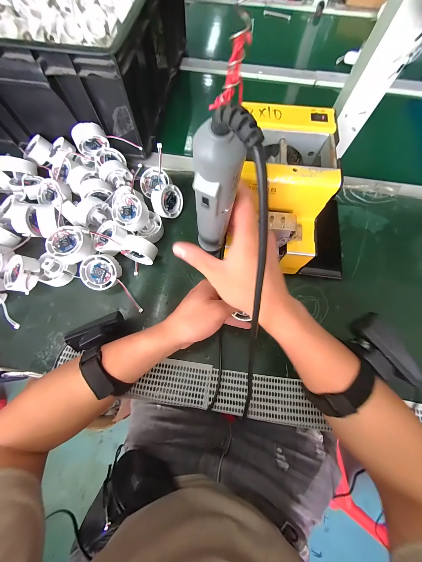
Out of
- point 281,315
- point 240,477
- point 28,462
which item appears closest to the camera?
point 281,315

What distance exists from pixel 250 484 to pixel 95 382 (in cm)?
33.7

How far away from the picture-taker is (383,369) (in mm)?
204

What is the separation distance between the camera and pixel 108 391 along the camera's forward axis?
0.239 meters

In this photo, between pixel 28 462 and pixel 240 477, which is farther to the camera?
pixel 240 477

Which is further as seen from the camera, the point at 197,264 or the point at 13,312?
the point at 13,312

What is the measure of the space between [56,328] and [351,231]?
525 mm

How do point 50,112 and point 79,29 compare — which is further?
point 50,112

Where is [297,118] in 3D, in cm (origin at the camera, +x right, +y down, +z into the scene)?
(10.8, -20.5, 26.4)

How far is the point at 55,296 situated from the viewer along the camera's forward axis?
35.1 cm

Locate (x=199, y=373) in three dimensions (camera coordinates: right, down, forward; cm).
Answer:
(-1.6, 13.2, 29.8)

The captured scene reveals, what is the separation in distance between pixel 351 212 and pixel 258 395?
0.364 meters

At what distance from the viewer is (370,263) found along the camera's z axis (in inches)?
14.22

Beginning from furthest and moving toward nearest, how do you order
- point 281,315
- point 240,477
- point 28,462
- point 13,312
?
point 240,477 > point 13,312 > point 28,462 > point 281,315

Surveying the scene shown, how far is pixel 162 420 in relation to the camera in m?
0.442

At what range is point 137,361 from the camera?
0.246 m

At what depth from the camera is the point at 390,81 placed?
9.83 inches

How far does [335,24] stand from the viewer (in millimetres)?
692

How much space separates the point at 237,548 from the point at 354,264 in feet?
1.372

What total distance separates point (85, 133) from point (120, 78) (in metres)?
0.110

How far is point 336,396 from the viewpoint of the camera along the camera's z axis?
20.8 cm

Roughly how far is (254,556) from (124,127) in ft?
2.083

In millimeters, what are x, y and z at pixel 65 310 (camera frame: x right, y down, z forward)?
(-237, 47, 341)
